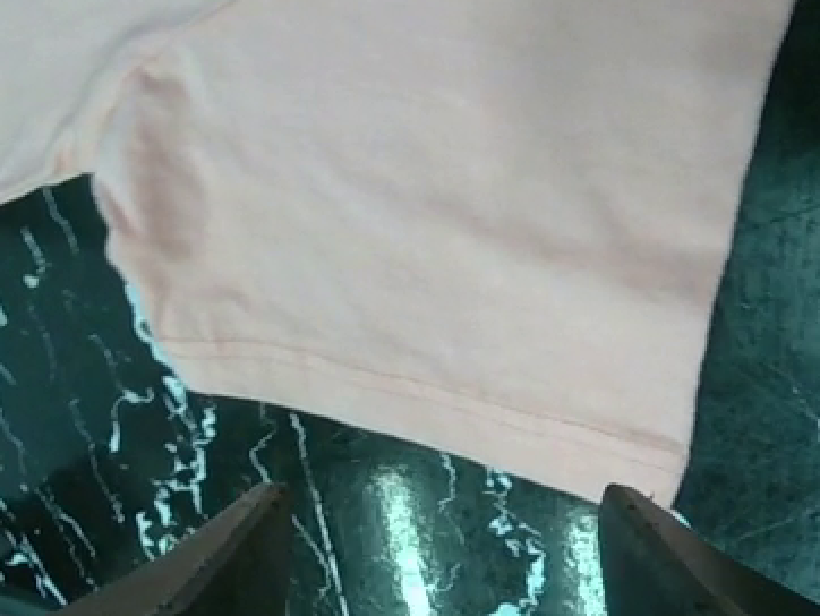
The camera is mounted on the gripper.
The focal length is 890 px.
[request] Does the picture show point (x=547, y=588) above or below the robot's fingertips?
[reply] Below
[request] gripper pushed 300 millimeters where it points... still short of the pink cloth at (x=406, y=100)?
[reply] No
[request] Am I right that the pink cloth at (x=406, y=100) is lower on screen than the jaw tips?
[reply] No
